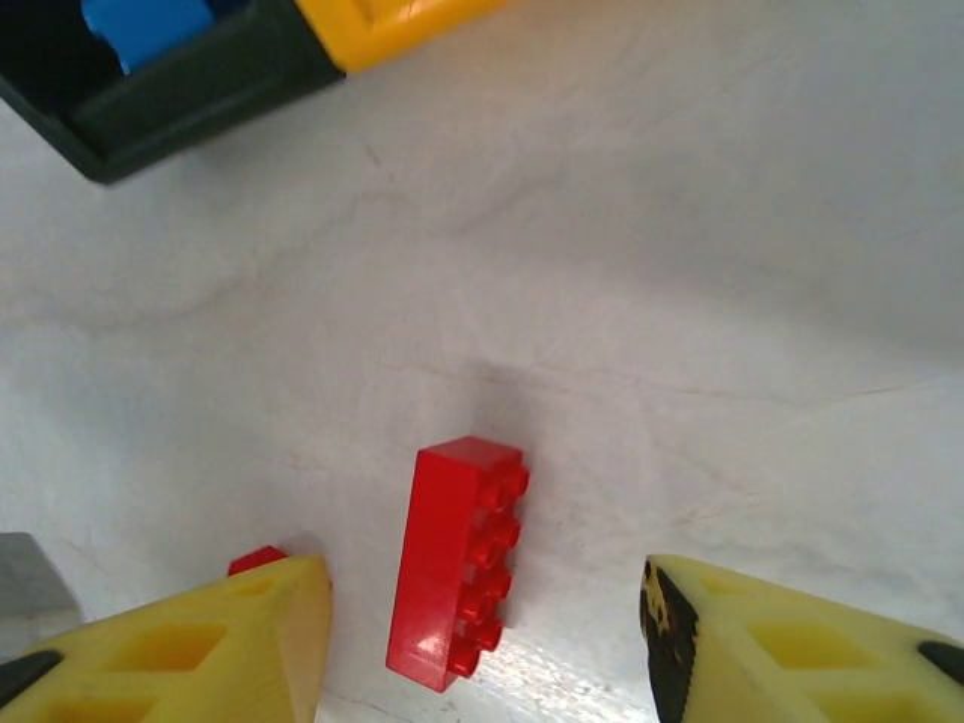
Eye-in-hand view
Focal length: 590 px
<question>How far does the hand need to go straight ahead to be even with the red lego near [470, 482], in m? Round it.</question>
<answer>0.06 metres or so.</answer>
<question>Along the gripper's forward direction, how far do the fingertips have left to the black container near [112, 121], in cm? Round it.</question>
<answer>I'd say 15 centimetres.</answer>
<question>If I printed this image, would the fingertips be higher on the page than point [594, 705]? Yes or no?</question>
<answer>Yes.</answer>
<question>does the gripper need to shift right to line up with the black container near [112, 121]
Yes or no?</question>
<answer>no</answer>
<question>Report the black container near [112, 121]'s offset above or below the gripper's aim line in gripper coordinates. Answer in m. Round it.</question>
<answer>Move 0.06 metres up.</answer>
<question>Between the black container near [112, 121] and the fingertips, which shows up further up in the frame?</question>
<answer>The black container near [112, 121] is further up in the frame.</answer>
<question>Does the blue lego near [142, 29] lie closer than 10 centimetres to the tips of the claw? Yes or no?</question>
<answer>no</answer>
